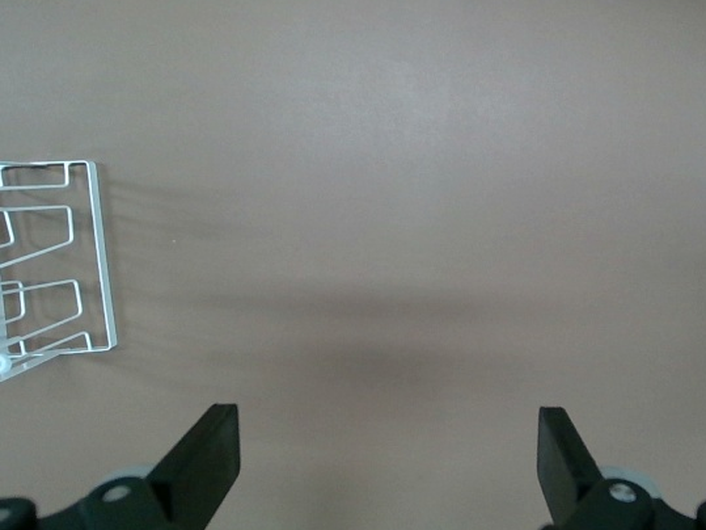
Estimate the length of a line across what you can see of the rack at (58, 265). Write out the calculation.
Real span ≈ 23.3 cm
Opposite edges: (58, 162), (58, 354)
Span in the image = 354 - 162 = 192 px
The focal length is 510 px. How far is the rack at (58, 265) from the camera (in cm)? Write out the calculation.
Depth = focal length * real span / span in the image = 510 * 23.3 / 192 = 61.9 cm
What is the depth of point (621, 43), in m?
0.59
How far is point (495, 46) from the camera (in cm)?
59.3
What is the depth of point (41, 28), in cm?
57.9
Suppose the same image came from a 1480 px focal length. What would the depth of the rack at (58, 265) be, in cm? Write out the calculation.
Depth = focal length * real span / span in the image = 1480 * 23.3 / 192 = 179.6 cm
